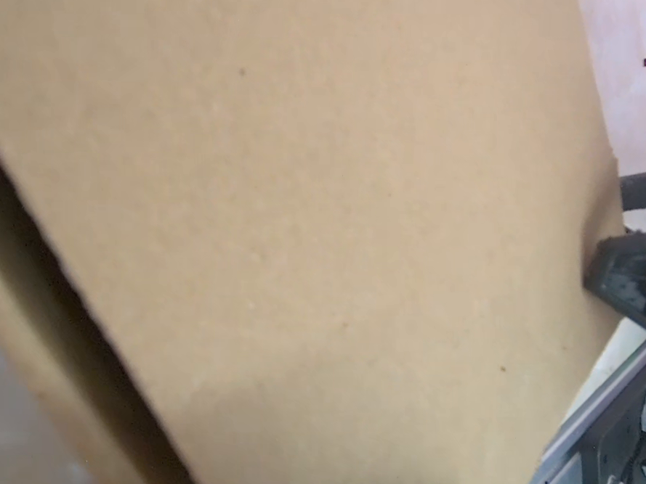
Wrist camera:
Point 323,129 and point 482,173: distance, in centimetres? Tell me briefly. -> From point 323,129 to point 482,173 it is 4.4 cm.
Please identify which of the box at 237,189 and point 482,173 is nearest the camera. Answer in a sentence. -> Between the box at 237,189 and point 482,173, the one that comes first in depth is the box at 237,189.
What's the extra depth of point 472,308 beyond point 307,326, in centimetres? Answer in a sentence. -> Along the depth axis, point 472,308 lies beyond point 307,326 by 2.9 cm.
Measure the straight-line distance from point 307,326 to the box at 237,189. I need it in centimetres. Answer in a sentence. -> Going straight from point 307,326 to the box at 237,189 covers 2.0 cm.
Does point 194,337 lie beyond 3 cm of the camera? -> Yes.
I'd like the distance from the camera to point 186,128. I need it in centimetres. Answer in a sentence. -> From where the picture was taken, point 186,128 is about 6.1 cm away.
